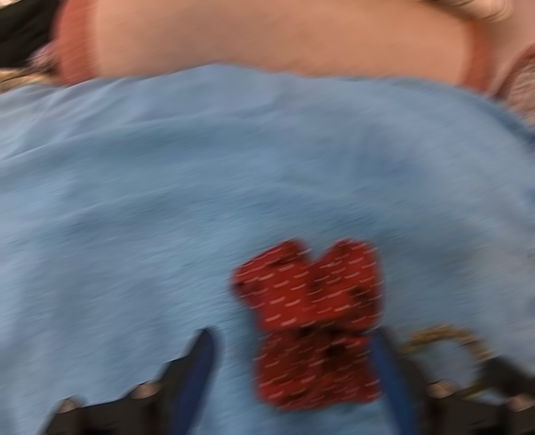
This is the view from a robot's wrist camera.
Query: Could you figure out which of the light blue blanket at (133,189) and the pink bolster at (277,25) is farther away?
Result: The pink bolster is deeper.
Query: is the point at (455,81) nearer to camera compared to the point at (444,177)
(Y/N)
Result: N
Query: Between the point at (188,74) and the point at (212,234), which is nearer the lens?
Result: The point at (212,234) is in front.
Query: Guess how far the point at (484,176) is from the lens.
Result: Depth: 26 cm.
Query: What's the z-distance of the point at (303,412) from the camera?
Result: Depth: 12 cm.
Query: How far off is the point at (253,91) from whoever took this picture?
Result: Its depth is about 30 cm.
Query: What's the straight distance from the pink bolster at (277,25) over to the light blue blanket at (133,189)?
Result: I get 31 cm.
